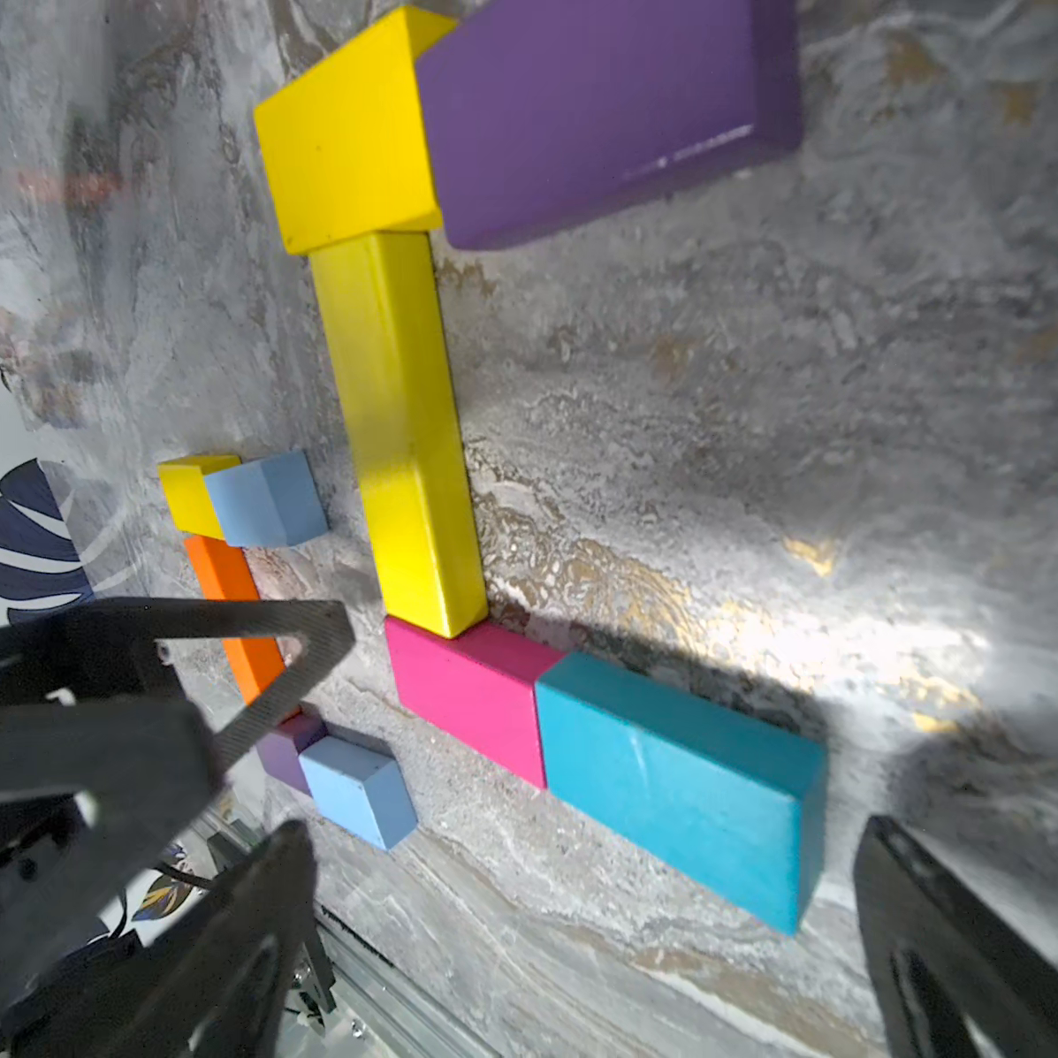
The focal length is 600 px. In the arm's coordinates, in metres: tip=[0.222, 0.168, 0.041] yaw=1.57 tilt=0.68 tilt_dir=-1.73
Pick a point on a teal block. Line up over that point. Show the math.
Teal block: at (673, 768)
Where the gripper would land: (671, 768)
Offset right in the image ≈ 0.000 m
Offset up in the image ≈ 0.000 m
Image right, in the arm's axes = (cos(yaw), sin(yaw)) = (cos(1.57), sin(1.57)) = (0.001, 1.000)
Image up, in the arm's axes = (-sin(yaw), cos(yaw)) = (-1.000, 0.001)
Move = offset right × image right + offset up × image up = 0.000 × (0.001, 1.000) + 0.000 × (-1.000, 0.001) = (0.000, 0.000) m
New position = tip + move = (0.222, 0.168) + (0.000, 0.000) = (0.222, 0.168) m
Length of the move = √(0.000² + 0.000²) = 0.000 m
Lined up before moving (within 0.02 m)? 0.000 < 0.02, so yes
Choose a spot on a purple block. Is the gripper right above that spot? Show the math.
Purple block: at (590, 105)
Where the gripper would land: (671, 768)
Offset right in the image ≈ -0.018 m
Offset up in the image ≈ 0.102 m
Image right, in the arm's axes = (cos(yaw), sin(yaw)) = (cos(1.57), sin(1.57)) = (0.001, 1.000)
Image up, in the arm's axes = (-sin(yaw), cos(yaw)) = (-1.000, 0.001)
Move = offset right × image right + offset up × image up = -0.018 × (0.001, 1.000) + 0.102 × (-1.000, 0.001) = (-0.102, -0.018) m
New position = tip + move = (0.222, 0.168) + (-0.102, -0.018) = (0.120, 0.150) m
Length of the move = √((-0.102)² + (-0.018)²) = 0.104 m
Lined up (within 0.02 m)? 0.104 ≥ 0.02, so no
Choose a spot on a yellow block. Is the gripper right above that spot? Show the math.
Yellow block: at (378, 300)
Where the gripper would land: (671, 768)
Offset right in the image ≈ -0.079 m
Offset up in the image ≈ 0.076 m
Image right, in the arm's axes = (cos(yaw), sin(yaw)) = (cos(1.57), sin(1.57)) = (0.001, 1.000)
Image up, in the arm's axes = (-sin(yaw), cos(yaw)) = (-1.000, 0.001)
Move = offset right × image right + offset up × image up = -0.079 × (0.001, 1.000) + 0.076 × (-1.000, 0.001) = (-0.076, -0.079) m
New position = tip + move = (0.222, 0.168) + (-0.076, -0.079) = (0.146, 0.089) m
Length of the move = √((-0.076)² + (-0.079)²) = 0.110 m
Lined up (within 0.02 m)? 0.110 ≥ 0.02, so no
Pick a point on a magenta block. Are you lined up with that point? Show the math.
Magenta block: at (467, 680)
Where the gripper would land: (671, 768)
Offset right in the image ≈ -0.060 m
Offset up in the image ≈ -0.008 m (measured in the arm's xy plane; from this camera angle, the point appears above the landing spot)
Image right, in the arm's axes = (cos(yaw), sin(yaw)) = (cos(1.57), sin(1.57)) = (0.001, 1.000)
Image up, in the arm's axes = (-sin(yaw), cos(yaw)) = (-1.000, 0.001)
Move = offset right × image right + offset up × image up = -0.060 × (0.001, 1.000) + (-0.008) × (-1.000, 0.001) = (0.008, -0.060) m
New position = tip + move = (0.222, 0.168) + (0.008, -0.060) = (0.230, 0.108) m
Length of the move = √(0.008² + (-0.060)²) = 0.061 m
Lined up (within 0.02 m)? 0.061 ≥ 0.02, so no
